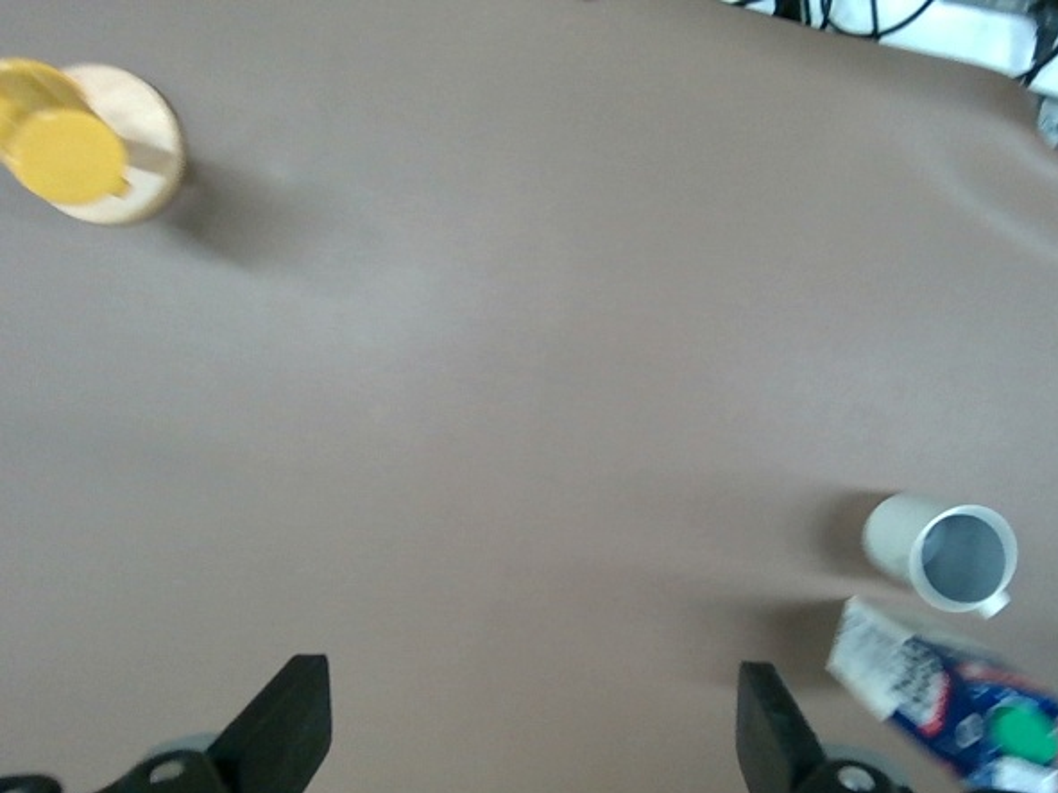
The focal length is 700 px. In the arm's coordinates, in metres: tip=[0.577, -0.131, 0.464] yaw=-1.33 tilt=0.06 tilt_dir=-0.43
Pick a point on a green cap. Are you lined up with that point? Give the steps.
Green cap: at (1024, 733)
Where the gripper would land: (549, 485)
Offset right in the picture ≈ 0.314 m
Offset up in the picture ≈ -0.152 m
Picture right, in the arm's axes = (cos(yaw), sin(yaw)) = (cos(-1.33), sin(-1.33)) = (0.238, -0.971)
Picture up, in the arm's axes = (-sin(yaw), cos(yaw)) = (0.971, 0.238)
Move = offset right * picture right + offset up * picture up = 0.314 * (0.238, -0.971) + (-0.152) * (0.971, 0.238) = (-0.073, -0.341) m
Target = tip + move = (0.577, -0.131) + (-0.073, -0.341) = (0.504, -0.472) m
Length of the move = sqrt((-0.073)^2 + (-0.341)^2) = 0.349 m
Lined up (within 0.02 m)? 0.349 >= 0.02, so no
